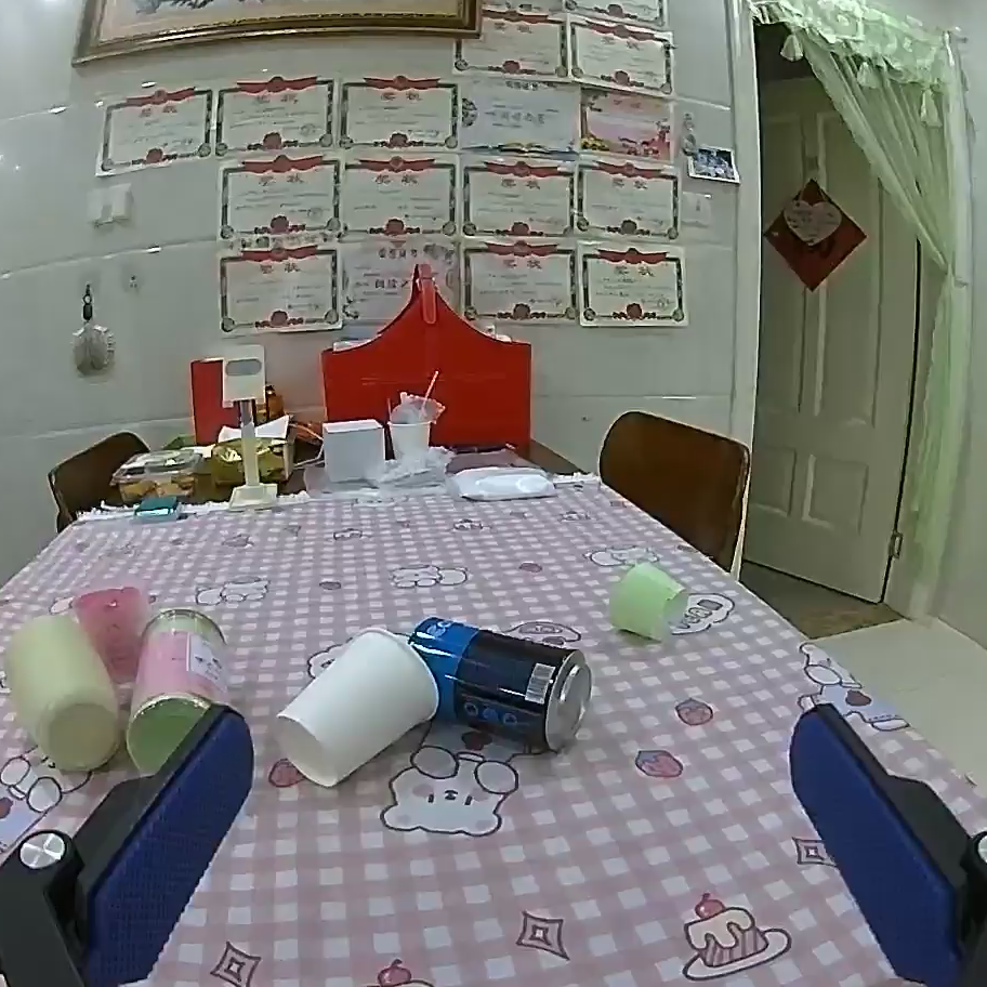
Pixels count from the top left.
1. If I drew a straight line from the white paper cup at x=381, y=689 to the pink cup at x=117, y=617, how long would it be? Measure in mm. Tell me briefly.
Approximately 239 mm.
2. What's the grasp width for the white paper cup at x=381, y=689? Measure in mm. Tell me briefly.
I'd say 59 mm.
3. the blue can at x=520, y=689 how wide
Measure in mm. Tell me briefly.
I'd say 61 mm.
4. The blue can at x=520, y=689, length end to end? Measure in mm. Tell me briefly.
Somewhere around 100 mm.
